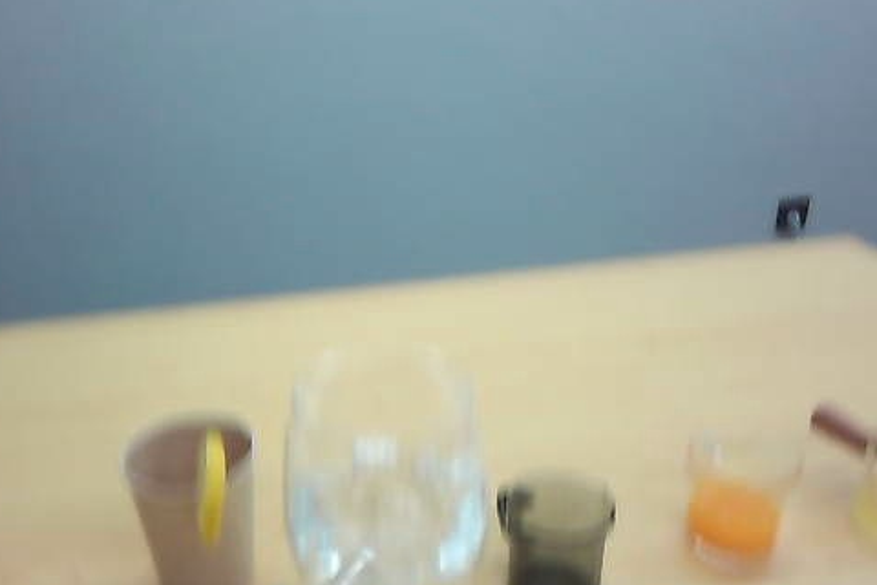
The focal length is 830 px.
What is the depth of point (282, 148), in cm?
165.0
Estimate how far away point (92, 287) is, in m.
1.69
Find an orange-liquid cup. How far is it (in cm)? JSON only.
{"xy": [737, 501], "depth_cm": 47.5}
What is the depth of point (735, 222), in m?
2.07
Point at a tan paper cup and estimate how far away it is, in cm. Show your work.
Pixel: (192, 505)
Opposite edges: (137, 513), (253, 513)
Size in the image = 253 - 137 = 116 px
True size ~ 6.0 cm
Depth = focal length * true size / size in the image = 830 * 6.0 / 116 = 42.9 cm
